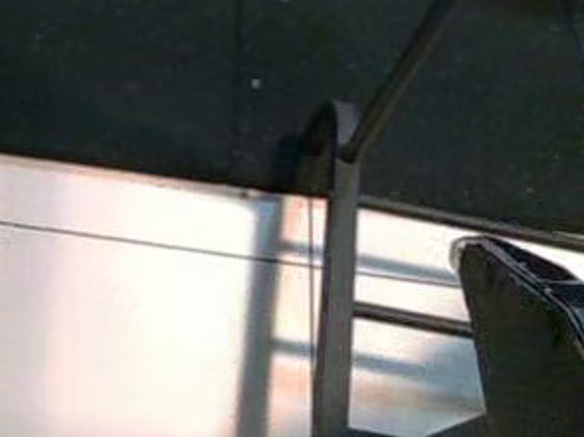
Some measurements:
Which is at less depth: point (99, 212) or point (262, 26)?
point (99, 212)
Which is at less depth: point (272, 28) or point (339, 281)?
point (339, 281)
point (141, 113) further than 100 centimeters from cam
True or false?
false
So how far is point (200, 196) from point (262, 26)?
21 centimeters
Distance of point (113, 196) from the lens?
75 centimeters
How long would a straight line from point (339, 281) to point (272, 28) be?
32 centimeters
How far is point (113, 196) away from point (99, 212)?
2 centimeters
